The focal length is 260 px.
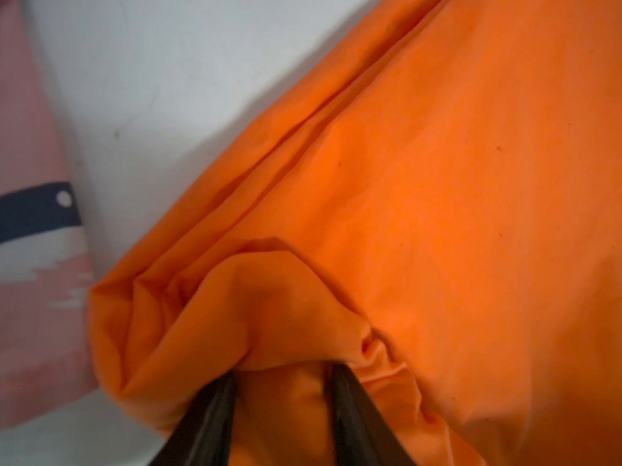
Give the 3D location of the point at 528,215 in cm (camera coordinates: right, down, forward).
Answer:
(11.0, -0.9, 14.6)

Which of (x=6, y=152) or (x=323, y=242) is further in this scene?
(x=323, y=242)

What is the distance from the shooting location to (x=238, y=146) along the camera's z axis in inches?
3.43

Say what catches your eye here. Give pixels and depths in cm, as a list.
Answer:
- orange shorts (439, 202): 12.0 cm

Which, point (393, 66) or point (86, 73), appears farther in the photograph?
point (393, 66)

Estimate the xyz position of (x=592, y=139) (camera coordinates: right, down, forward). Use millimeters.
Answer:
(151, -47, 157)

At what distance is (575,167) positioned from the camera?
156 millimetres

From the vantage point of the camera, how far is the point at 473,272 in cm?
13.3

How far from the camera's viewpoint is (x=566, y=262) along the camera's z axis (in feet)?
0.538

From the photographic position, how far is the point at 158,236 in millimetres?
79

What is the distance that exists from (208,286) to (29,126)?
0.061m

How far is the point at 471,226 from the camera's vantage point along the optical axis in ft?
0.424

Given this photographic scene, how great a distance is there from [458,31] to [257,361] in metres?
0.143

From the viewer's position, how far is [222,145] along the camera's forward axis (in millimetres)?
89

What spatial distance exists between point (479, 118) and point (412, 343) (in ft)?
0.324

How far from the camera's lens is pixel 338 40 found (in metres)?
0.103

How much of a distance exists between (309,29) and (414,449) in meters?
0.155

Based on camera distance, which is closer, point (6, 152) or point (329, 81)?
point (6, 152)
